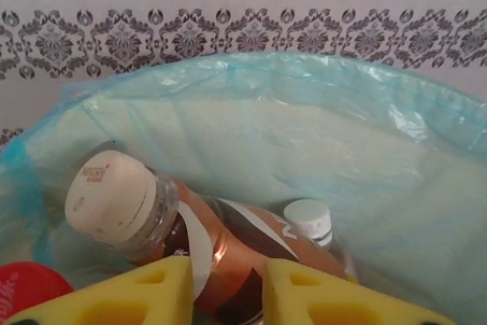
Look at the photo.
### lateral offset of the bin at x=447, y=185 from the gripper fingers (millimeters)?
right: 118

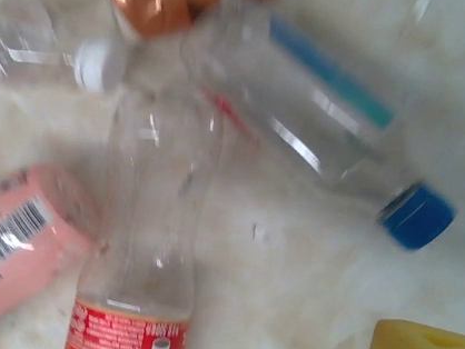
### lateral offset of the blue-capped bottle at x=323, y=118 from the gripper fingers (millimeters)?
right: 75

